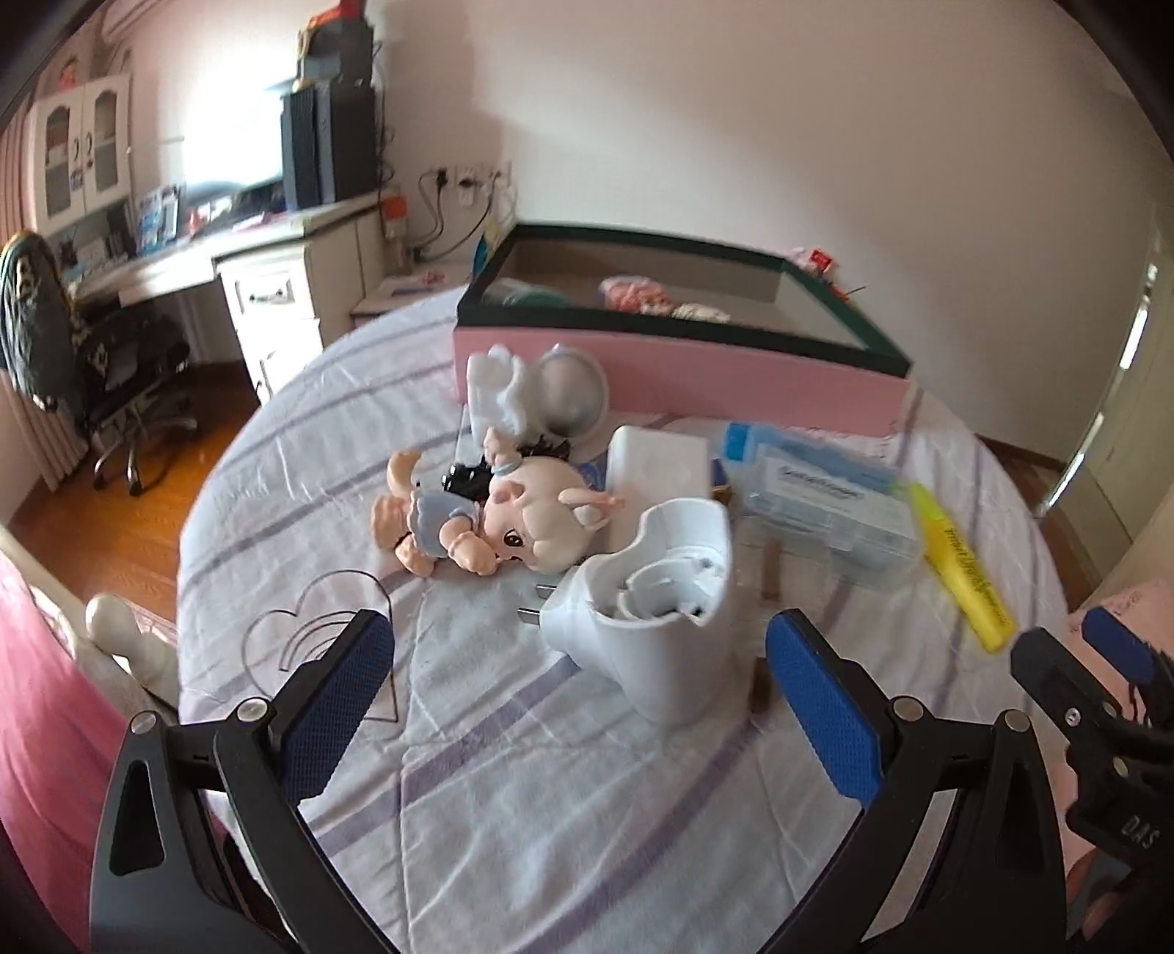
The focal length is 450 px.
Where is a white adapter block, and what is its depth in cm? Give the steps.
Position in the image: (656, 461)
Edge pixels: (604, 487), (709, 496)
Apparent size = √((709 − 604)² + (496 − 487)²) = 105 px
Physical size ≈ 3.9 cm
Depth = focal length × physical size / apparent size = 450 × 3.9 / 105 = 16.7 cm
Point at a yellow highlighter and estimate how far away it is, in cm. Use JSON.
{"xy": [958, 569], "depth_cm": 15.7}
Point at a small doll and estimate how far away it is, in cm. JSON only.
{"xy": [507, 521], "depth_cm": 14.1}
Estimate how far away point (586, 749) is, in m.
0.12
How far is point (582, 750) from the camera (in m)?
0.12
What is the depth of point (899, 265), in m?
1.17
